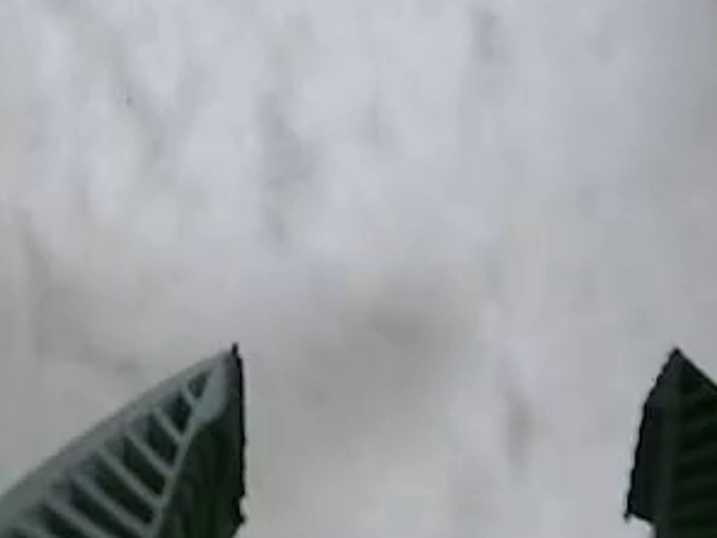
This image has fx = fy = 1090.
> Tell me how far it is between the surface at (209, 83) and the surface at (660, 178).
3in
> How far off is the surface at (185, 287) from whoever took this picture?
7in
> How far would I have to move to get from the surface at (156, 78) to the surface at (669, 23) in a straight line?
3in
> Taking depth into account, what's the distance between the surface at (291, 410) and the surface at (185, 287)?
1in
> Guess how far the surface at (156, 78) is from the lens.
7in
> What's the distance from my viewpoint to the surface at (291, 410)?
7in
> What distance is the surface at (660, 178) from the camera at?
6in
